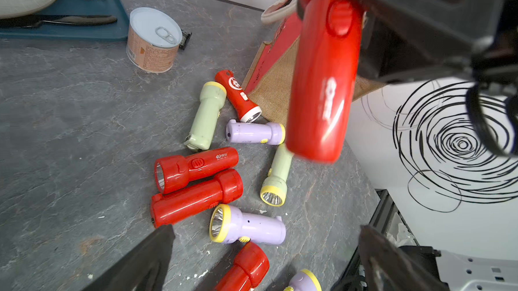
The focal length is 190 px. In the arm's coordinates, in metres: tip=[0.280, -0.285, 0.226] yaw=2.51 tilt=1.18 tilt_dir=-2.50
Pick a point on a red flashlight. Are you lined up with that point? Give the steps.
Red flashlight: pixel (178, 169)
Spot straight below the gripper: (164, 254)
Offset right in the picture: about -0.016 m (measured parallel to the ground, though from here the point appears right of the landing spot)
Offset up in the picture: about 0.085 m
Picture right, in the arm's axes = (cos(yaw), sin(yaw)) = (cos(2.51), sin(2.51)) = (-0.807, 0.590)
Picture up, in the arm's axes = (-sin(yaw), cos(yaw)) = (-0.590, -0.807)
Move = offset right * picture right + offset up * picture up = -0.016 * (-0.807, 0.590) + 0.085 * (-0.590, -0.807) = (-0.037, -0.078) m
New position = tip + move = (0.280, -0.285) + (-0.037, -0.078) = (0.243, -0.363) m
Length of the move = sqrt((-0.037)^2 + (-0.078)^2) = 0.086 m
Lined up (within 0.02 m)? 0.086 >= 0.02, so no
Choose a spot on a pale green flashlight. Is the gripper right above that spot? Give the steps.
Pale green flashlight: pixel (197, 142)
Spot straight below the gripper: (164, 254)
Offset right in the picture: about 0.002 m
Offset up in the picture: about 0.136 m
Picture right, in the arm's axes = (cos(yaw), sin(yaw)) = (cos(2.51), sin(2.51)) = (-0.807, 0.590)
Picture up, in the arm's axes = (-sin(yaw), cos(yaw)) = (-0.590, -0.807)
Move = offset right * picture right + offset up * picture up = 0.002 * (-0.807, 0.590) + 0.136 * (-0.590, -0.807) = (-0.082, -0.109) m
New position = tip + move = (0.280, -0.285) + (-0.082, -0.109) = (0.198, -0.394) m
Length of the move = sqrt((-0.082)^2 + (-0.109)^2) = 0.136 m
Lined up (within 0.02 m)? 0.136 >= 0.02, so no
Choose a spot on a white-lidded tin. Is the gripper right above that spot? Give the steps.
White-lidded tin: pixel (155, 32)
Spot straight below the gripper: (164, 254)
Offset right in the picture: about -0.105 m
Offset up in the picture: about 0.272 m
Picture right, in the arm's axes = (cos(yaw), sin(yaw)) = (cos(2.51), sin(2.51)) = (-0.807, 0.590)
Picture up, in the arm's axes = (-sin(yaw), cos(yaw)) = (-0.590, -0.807)
Move = offset right * picture right + offset up * picture up = -0.105 * (-0.807, 0.590) + 0.272 * (-0.590, -0.807) = (-0.076, -0.281) m
New position = tip + move = (0.280, -0.285) + (-0.076, -0.281) = (0.204, -0.566) m
Length of the move = sqrt((-0.076)^2 + (-0.281)^2) = 0.291 m
Lined up (within 0.02 m)? 0.291 >= 0.02, so no
